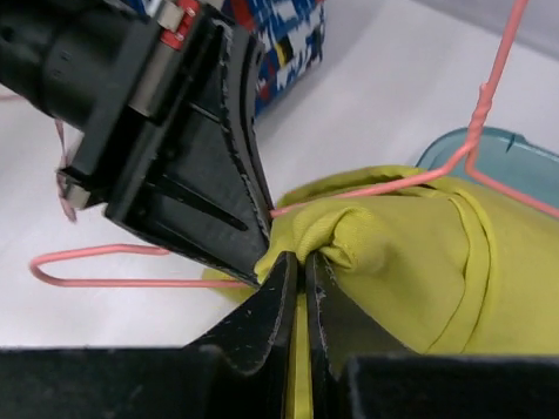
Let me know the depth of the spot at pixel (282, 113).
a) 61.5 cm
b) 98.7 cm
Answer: a) 61.5 cm
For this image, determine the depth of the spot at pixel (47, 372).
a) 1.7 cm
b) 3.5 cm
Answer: b) 3.5 cm
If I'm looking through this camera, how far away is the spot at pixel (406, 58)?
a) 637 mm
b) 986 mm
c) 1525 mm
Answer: a) 637 mm
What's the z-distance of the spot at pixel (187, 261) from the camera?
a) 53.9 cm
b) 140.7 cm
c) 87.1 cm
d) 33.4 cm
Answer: a) 53.9 cm
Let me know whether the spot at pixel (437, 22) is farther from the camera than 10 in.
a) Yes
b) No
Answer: a) Yes
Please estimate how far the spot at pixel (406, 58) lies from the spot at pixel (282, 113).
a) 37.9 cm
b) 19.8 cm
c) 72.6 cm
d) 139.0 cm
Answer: b) 19.8 cm
